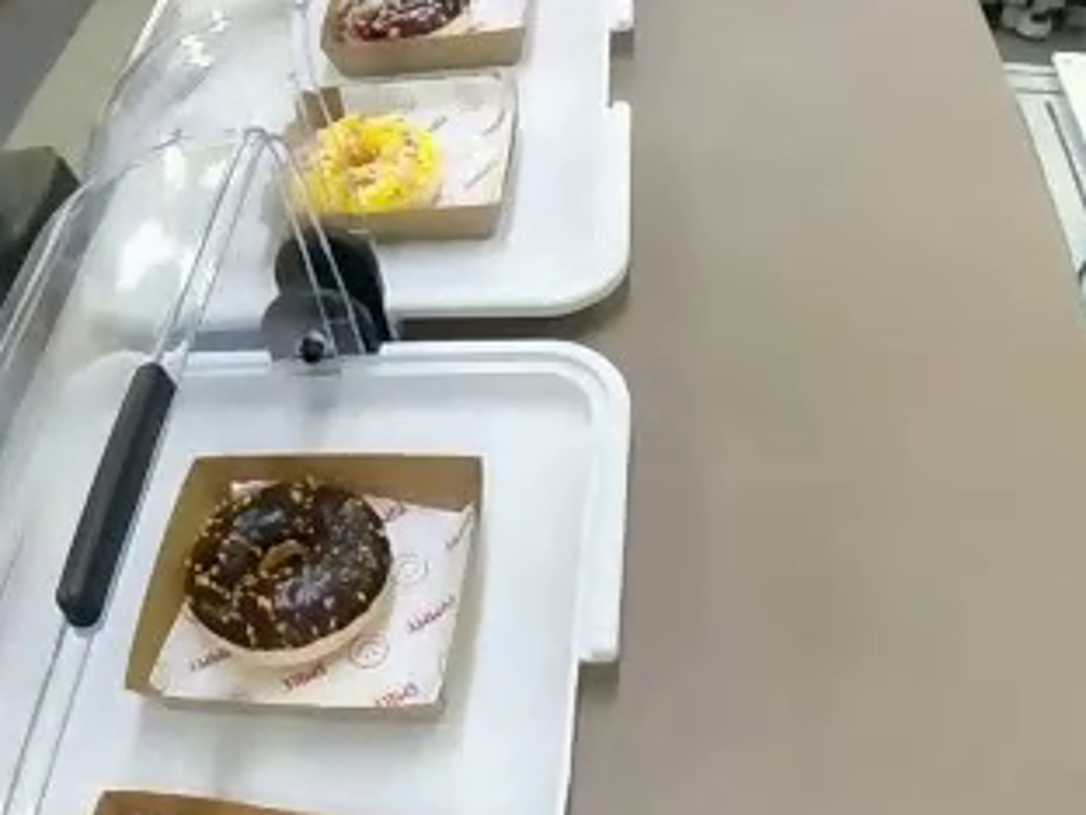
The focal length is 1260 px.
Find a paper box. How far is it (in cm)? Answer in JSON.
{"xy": [398, 663], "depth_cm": 53.5}
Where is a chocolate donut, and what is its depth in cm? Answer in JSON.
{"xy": [290, 559], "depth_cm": 54.8}
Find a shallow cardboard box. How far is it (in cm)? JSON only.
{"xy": [422, 478], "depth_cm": 57.3}
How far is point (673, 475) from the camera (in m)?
0.604
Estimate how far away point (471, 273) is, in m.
0.673
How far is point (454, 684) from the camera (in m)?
0.534
